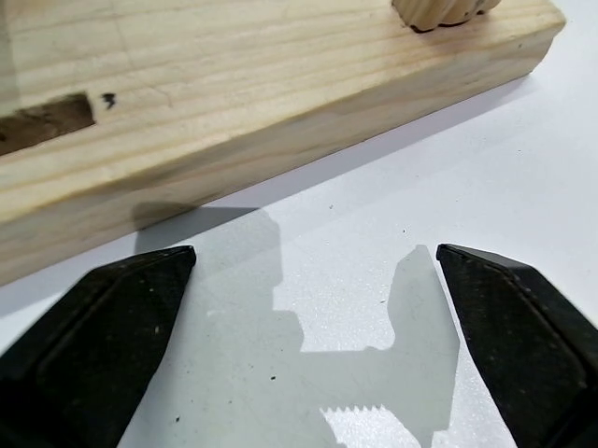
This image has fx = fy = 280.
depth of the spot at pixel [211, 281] 4.0 in.
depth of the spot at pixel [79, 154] 3.1 in.
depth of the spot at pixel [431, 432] 3.5 in.
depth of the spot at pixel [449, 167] 5.0 in.
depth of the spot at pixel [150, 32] 3.7 in.
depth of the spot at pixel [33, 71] 3.3 in.
